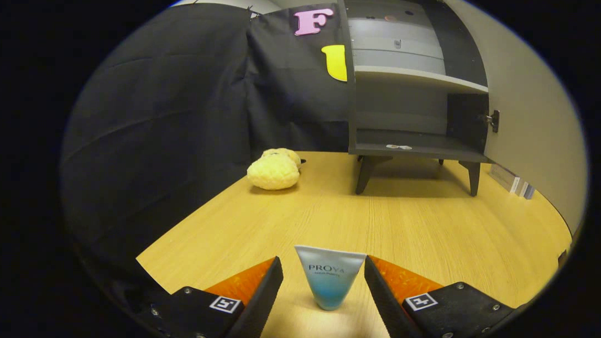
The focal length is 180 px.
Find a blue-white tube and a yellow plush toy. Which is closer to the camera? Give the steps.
Blue-white tube: at (332, 266), depth ≈ 12.5 cm
Yellow plush toy: at (272, 171), depth ≈ 41.5 cm
Depths: 12.5 < 41.5
Closer: blue-white tube
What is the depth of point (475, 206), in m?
0.327
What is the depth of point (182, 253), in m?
0.224
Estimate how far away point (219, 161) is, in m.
0.759
